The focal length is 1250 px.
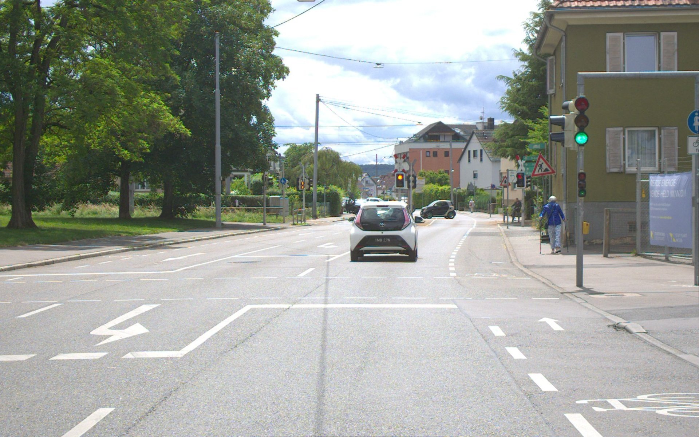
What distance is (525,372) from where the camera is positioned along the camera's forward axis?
11.3 meters

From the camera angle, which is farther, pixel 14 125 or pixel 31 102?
pixel 31 102

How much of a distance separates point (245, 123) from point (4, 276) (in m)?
39.1

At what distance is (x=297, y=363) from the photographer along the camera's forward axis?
39.4 feet

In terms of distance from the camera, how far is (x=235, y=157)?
6892 centimetres

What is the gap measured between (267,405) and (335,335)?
16.5 feet

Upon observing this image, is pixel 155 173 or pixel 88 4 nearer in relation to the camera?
pixel 88 4

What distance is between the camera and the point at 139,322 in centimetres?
1653

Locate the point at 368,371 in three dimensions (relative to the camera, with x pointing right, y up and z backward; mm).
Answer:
(200, -1433, -11391)

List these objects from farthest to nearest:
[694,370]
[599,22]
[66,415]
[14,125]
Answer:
[14,125]
[599,22]
[694,370]
[66,415]

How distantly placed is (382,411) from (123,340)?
5858 millimetres

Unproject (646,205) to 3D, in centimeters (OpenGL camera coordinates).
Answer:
(869, 24, -3620)

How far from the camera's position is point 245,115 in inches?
2631

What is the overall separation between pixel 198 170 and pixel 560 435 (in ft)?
195

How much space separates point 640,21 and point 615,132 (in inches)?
127

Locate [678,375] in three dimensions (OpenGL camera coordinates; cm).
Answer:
(293, -142, -1103)

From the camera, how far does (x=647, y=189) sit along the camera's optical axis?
36214 millimetres

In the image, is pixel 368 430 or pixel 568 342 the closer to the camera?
pixel 368 430

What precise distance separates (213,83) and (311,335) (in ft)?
172

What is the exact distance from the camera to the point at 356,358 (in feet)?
40.8

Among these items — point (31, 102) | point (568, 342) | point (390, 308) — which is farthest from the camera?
point (31, 102)

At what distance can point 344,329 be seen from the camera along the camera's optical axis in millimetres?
15189

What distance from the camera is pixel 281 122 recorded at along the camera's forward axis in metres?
74.4
